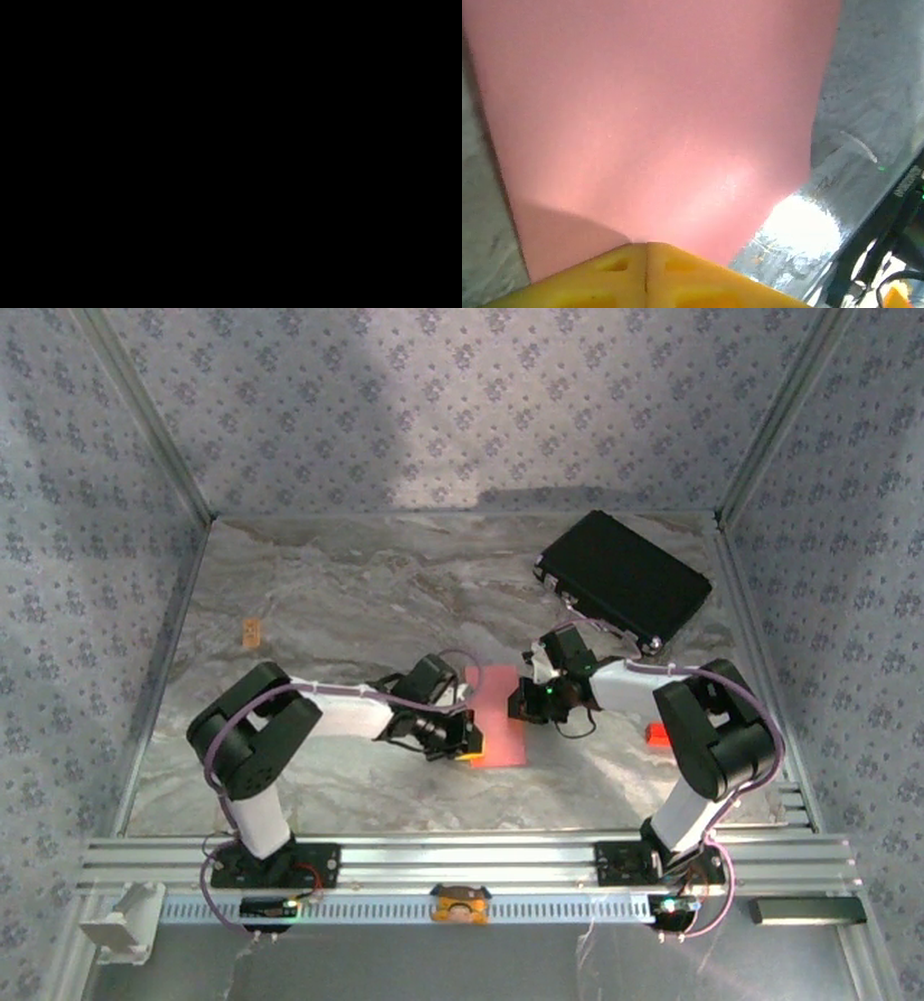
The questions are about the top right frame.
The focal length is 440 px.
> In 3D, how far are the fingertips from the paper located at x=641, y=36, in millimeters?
52
